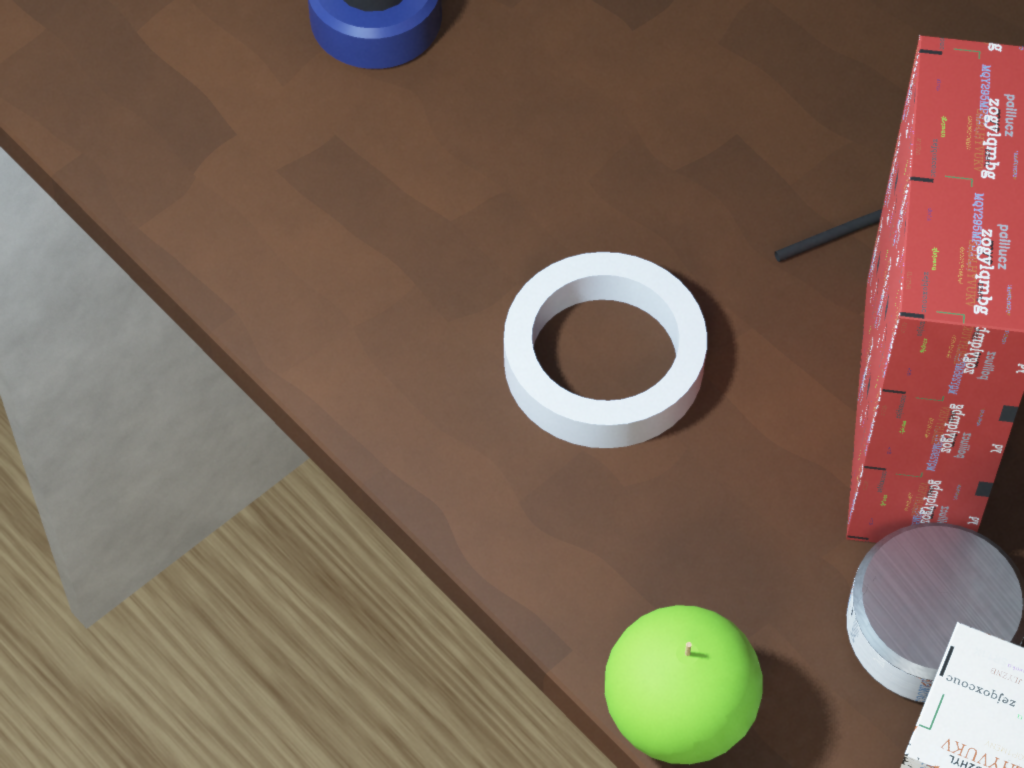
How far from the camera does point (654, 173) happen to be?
1.442m

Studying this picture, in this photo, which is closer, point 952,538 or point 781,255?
point 952,538

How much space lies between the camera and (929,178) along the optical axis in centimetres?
118.4

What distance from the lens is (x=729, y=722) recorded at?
1.223 m

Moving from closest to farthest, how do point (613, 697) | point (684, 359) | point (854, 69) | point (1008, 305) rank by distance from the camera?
point (1008, 305) → point (613, 697) → point (684, 359) → point (854, 69)

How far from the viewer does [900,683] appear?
4.166 feet

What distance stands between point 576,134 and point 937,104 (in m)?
0.296

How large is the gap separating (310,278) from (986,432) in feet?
1.258

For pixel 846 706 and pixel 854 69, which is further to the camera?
pixel 854 69

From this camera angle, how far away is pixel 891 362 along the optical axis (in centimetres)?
117.9

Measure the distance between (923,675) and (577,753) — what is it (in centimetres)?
85.1

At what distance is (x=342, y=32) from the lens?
1.451m

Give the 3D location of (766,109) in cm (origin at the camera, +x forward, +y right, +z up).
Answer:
(146.4, 14.1, 15.2)

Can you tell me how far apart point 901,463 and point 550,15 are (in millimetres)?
381

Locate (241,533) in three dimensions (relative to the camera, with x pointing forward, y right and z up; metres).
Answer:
(2.179, -0.222, -0.123)

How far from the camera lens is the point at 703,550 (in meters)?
1.325

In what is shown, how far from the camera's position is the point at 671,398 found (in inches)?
52.83
